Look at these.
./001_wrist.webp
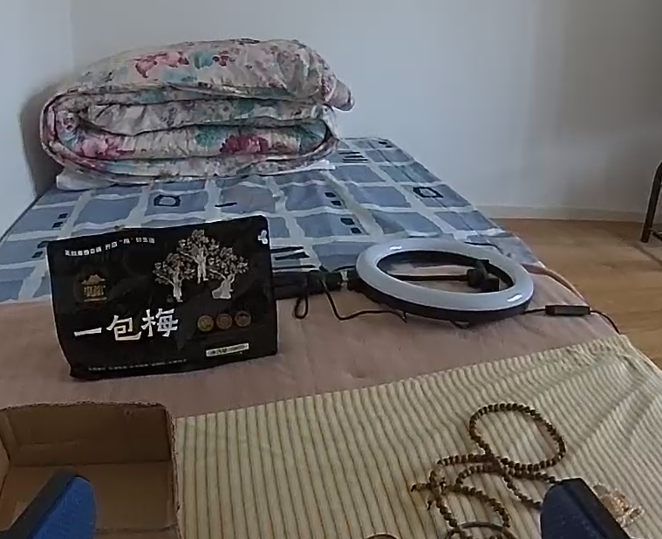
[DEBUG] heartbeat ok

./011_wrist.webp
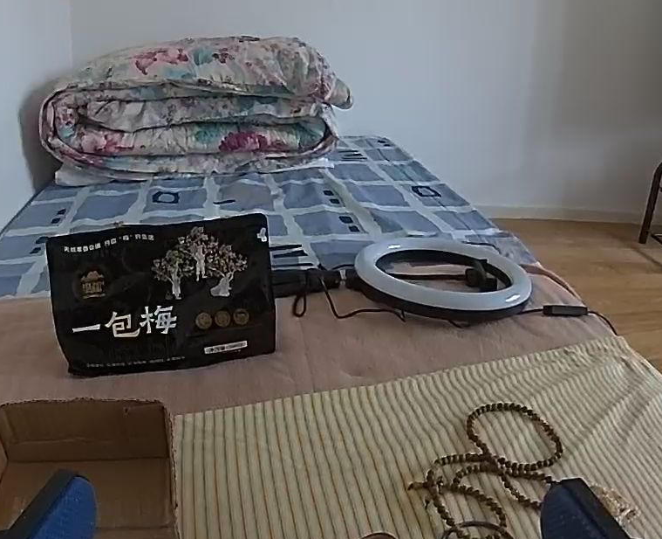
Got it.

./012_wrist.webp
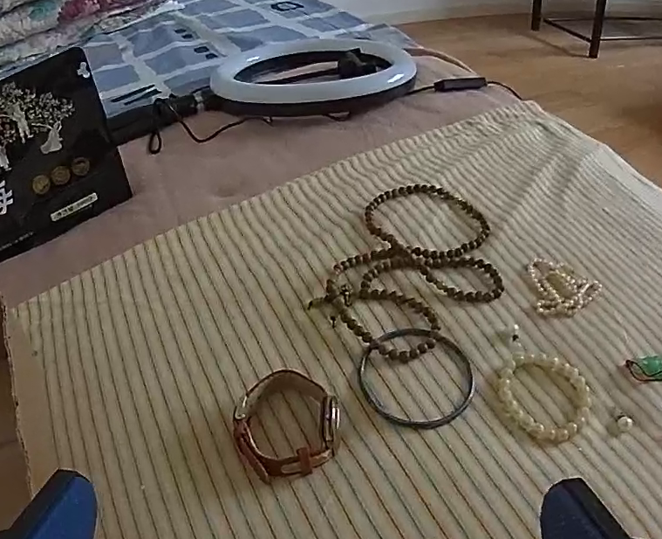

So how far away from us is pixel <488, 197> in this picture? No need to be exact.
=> ~0.44m
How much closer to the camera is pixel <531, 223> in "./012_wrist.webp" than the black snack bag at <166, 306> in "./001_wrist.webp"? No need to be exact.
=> 0.13m
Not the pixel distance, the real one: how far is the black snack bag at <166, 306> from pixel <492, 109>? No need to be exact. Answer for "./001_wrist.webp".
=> ~1.65m
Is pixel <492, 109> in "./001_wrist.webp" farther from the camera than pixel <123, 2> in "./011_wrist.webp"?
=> yes
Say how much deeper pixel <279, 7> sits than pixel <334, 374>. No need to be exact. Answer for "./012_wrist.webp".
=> ~0.73m
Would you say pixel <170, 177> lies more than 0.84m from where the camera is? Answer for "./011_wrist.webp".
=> yes
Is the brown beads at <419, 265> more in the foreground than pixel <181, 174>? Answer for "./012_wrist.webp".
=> yes
